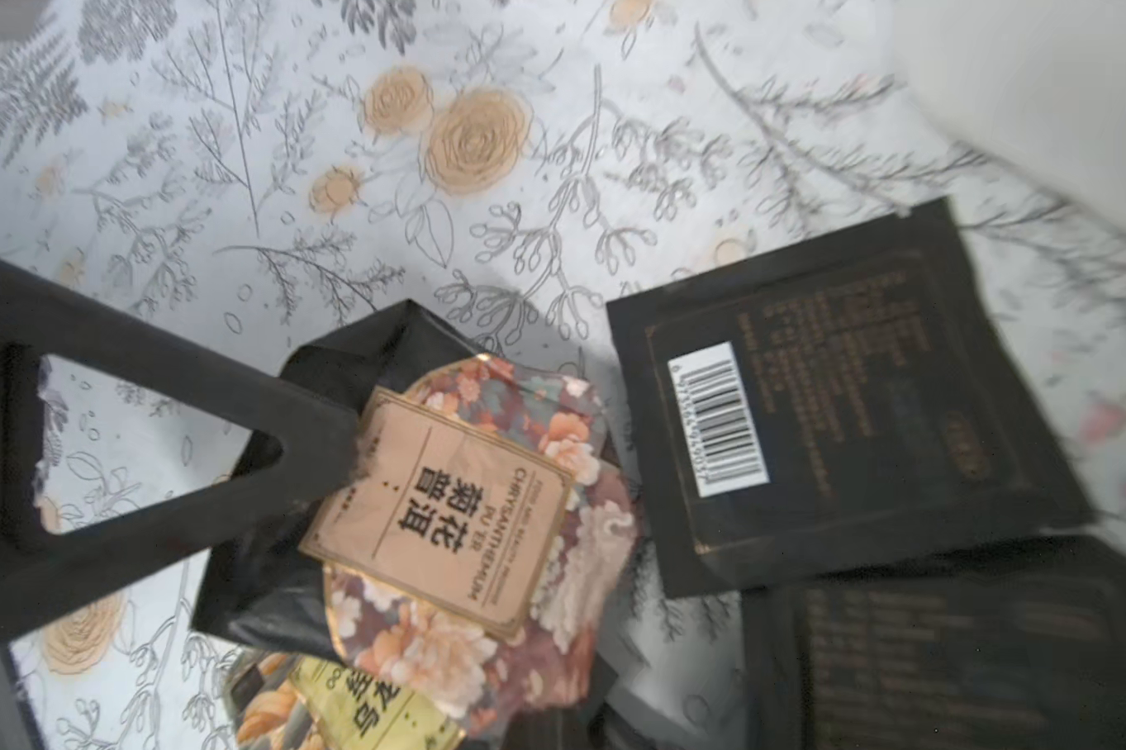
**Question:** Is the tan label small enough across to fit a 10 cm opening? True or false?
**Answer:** true

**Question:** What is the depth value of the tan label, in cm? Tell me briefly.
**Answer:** Its depth is about 12.4 cm.

